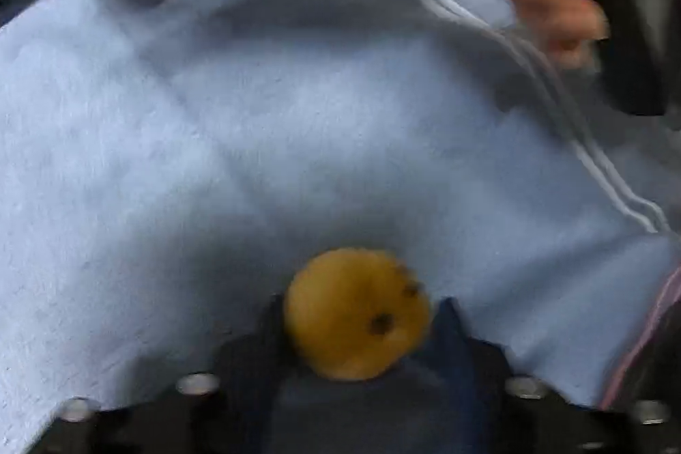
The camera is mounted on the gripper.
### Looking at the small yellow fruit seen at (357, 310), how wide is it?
About 1.4 inches.

